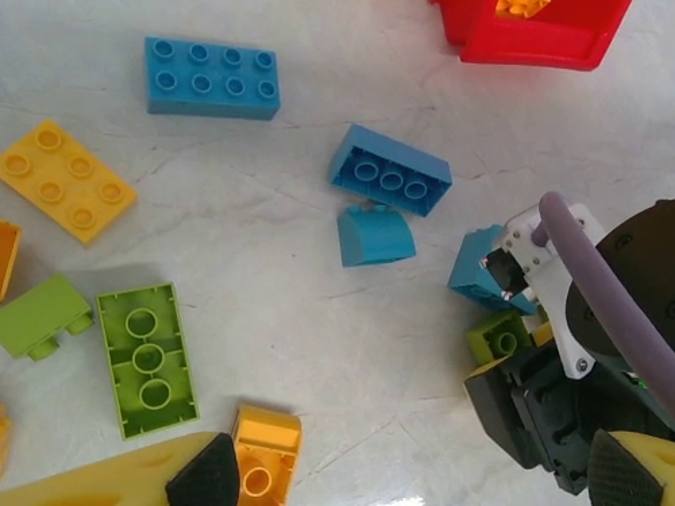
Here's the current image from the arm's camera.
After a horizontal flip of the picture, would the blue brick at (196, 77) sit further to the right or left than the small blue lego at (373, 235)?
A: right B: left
A
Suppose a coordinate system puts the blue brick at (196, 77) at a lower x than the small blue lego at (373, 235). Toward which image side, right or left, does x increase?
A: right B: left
A
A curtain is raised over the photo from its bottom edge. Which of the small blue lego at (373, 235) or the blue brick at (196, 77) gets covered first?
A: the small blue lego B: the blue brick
A
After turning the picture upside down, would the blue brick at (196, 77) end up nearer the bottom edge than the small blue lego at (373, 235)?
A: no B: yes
B
